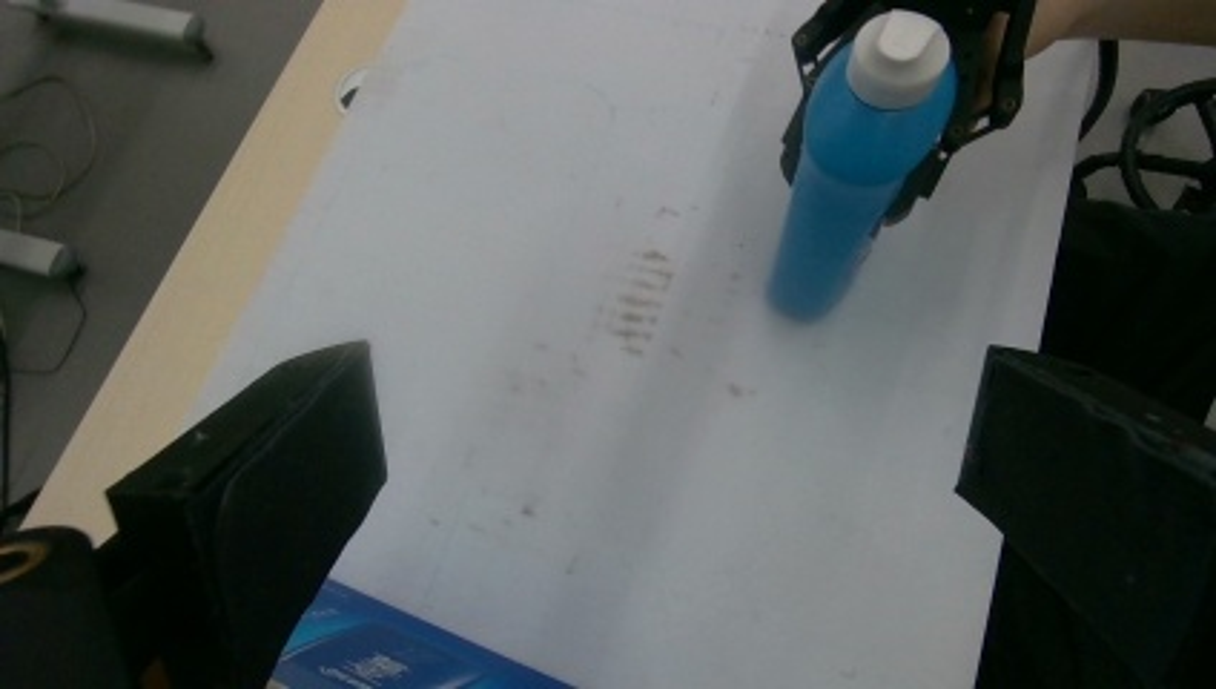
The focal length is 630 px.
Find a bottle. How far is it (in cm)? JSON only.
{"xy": [879, 104], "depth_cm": 22.8}
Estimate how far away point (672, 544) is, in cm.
36.0
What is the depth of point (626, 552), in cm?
36.1
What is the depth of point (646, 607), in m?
0.352
